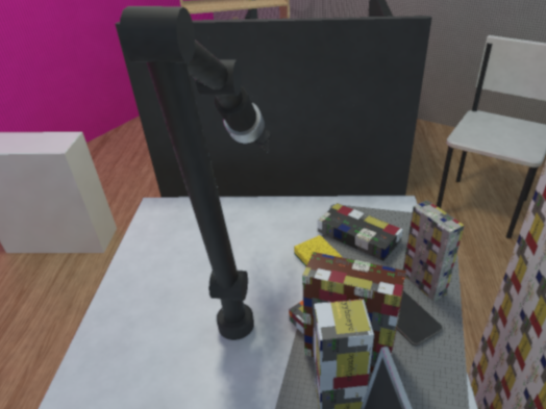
**Question:** does the spot at x=272, y=119 exceed 0.8 m in distance from the camera
**Answer:** Yes

**Question:** depth from camera for the box at x=342, y=355
A rough figure will do.
**Answer:** About 0.6 m

**Question:** Depth comparison between the spot at x=378, y=252 and the spot at x=251, y=211: which is farther?
**Answer:** The spot at x=251, y=211

**Question:** The spot at x=55, y=353 or the spot at x=380, y=205, which one's closer?
**Answer:** The spot at x=380, y=205

